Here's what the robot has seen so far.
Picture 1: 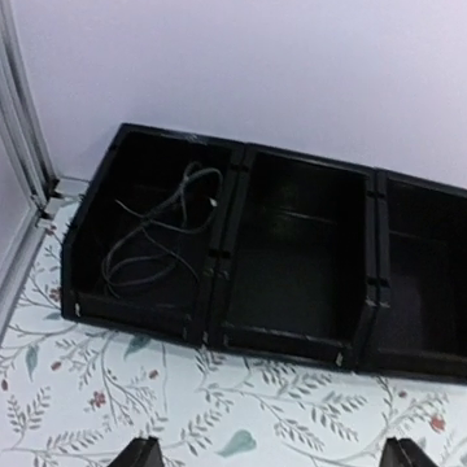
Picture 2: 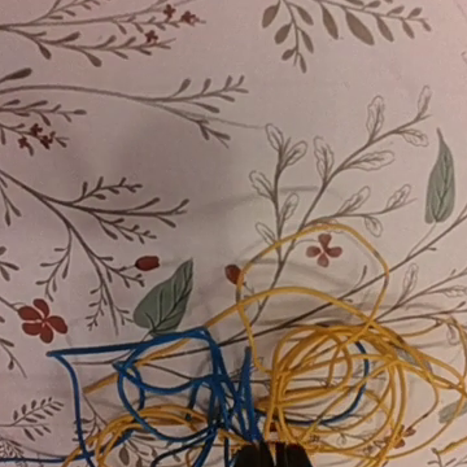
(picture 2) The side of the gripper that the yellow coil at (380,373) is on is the right.
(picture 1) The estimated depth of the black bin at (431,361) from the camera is 34.0 centimetres.
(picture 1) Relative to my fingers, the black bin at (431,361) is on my right.
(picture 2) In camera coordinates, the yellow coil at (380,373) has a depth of 17.6 centimetres.
